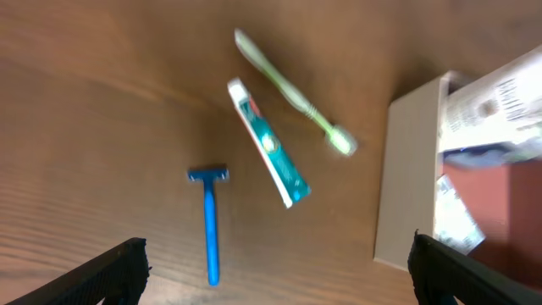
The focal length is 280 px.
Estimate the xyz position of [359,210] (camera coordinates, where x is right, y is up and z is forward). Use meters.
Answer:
(0.103, -0.068, 0.324)

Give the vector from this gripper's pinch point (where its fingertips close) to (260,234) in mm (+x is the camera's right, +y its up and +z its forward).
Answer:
(-12, -54, 200)

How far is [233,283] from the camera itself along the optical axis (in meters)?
0.282

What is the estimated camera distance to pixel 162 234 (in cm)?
27.6

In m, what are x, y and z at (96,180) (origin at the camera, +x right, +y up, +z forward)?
(-0.175, -0.028, 0.273)

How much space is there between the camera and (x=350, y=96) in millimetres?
347

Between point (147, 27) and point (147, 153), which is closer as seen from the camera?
point (147, 153)

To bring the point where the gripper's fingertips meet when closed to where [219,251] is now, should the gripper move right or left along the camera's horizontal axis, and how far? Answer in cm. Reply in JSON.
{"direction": "left", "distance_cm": 5.3}

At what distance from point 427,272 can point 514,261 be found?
380 mm

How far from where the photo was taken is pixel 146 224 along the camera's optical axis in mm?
275

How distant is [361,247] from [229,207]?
0.158 meters

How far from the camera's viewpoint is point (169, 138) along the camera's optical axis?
29.4 centimetres

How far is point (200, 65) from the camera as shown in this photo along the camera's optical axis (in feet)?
1.032

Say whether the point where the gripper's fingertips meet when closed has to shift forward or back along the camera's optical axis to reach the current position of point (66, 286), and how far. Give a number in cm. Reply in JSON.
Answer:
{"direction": "back", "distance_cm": 3.3}

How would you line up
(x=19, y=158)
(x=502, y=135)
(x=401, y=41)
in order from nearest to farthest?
1. (x=502, y=135)
2. (x=19, y=158)
3. (x=401, y=41)

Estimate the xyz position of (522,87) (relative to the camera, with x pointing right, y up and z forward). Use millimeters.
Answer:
(184, 48, 200)

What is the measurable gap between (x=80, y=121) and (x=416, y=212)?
13.60 inches

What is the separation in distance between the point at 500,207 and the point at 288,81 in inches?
12.80

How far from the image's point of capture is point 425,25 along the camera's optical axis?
391 mm

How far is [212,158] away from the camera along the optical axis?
0.984 ft

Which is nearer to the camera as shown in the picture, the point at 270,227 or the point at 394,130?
the point at 270,227

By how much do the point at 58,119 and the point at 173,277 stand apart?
19.7cm

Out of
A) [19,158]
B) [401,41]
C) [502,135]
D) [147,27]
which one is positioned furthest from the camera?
[401,41]

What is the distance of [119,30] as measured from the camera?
11.93 inches

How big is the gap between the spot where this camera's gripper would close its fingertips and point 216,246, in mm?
200

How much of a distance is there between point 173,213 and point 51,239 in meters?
0.111
